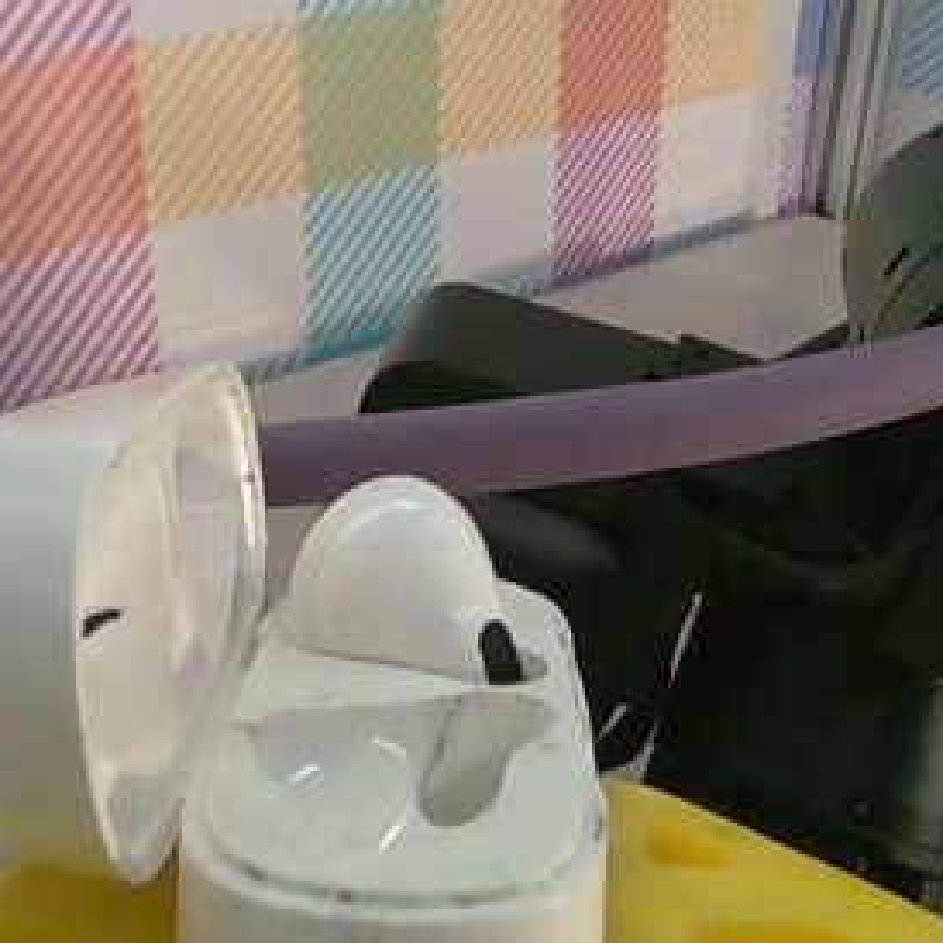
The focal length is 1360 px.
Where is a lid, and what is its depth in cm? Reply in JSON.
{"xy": [67, 628], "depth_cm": 5.8}
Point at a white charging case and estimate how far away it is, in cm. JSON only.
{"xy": [400, 927], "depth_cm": 5.4}
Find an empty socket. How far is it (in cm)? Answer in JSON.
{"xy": [414, 765], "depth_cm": 6.6}
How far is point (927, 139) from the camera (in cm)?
23.4
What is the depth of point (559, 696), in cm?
7.2
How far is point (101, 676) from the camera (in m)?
0.063
